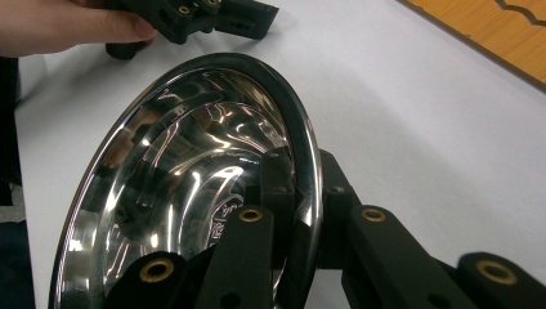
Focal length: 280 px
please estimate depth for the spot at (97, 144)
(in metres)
0.226 m.
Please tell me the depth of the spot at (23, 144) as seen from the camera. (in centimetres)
26.3 cm.
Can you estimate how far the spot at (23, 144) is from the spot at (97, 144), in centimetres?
10.0 cm.
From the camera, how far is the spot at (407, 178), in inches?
5.5 in.
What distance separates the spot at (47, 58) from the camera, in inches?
11.9 in.
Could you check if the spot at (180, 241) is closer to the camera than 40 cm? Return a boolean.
True
